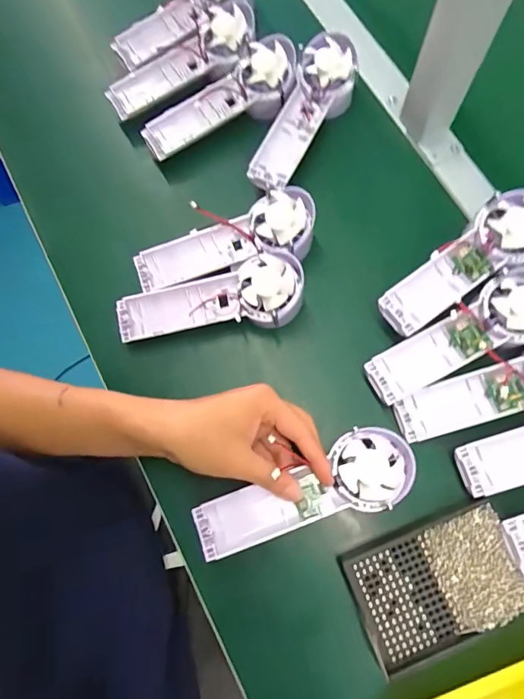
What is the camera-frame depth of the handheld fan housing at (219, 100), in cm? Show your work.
Opposite edges: (155, 160), (296, 52)
Actual size across the view ≈ 18.4 cm
Size in pixels = √((296 − 155)² + (160 − 52)²) = 178 px
Focal length ≈ 460 px
Distance = focal length × actual size / size in pixels = 460 × 18.4 / 178 = 47.6 cm
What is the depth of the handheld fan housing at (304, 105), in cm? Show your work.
Opposite edges: (341, 32), (267, 191)
Actual size across the view ≈ 18.0 cm
Size in pixels = √((341 − 267)² + (191 − 32)²) = 175 px
Distance = focal length × actual size / size in pixels = 460 × 18.0 / 175 = 47.3 cm
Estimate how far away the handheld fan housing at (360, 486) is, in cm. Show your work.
Opposite edges: (194, 522), (414, 457)
Actual size across the view ≈ 18.2 cm
Size in pixels = √((414 − 194)² + (522 − 457)²) = 229 px
Distance = focal length × actual size / size in pixels = 460 × 18.2 / 229 = 36.6 cm
